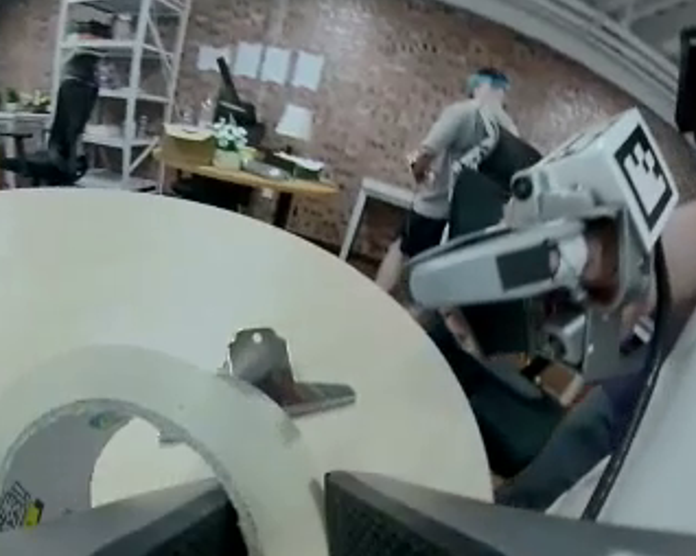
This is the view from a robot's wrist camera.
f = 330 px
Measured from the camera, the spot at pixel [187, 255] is fifty centimetres away.
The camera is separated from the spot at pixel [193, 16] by two hundred thirty centimetres.
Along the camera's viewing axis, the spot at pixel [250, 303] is forty-two centimetres out.
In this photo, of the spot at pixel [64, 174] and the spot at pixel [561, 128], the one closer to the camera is the spot at pixel [64, 174].
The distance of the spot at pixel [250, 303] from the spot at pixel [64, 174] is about two hundred seventeen centimetres.
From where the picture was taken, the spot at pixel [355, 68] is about two hundred forty-five centimetres away.
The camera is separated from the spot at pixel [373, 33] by two hundred thirty-three centimetres.
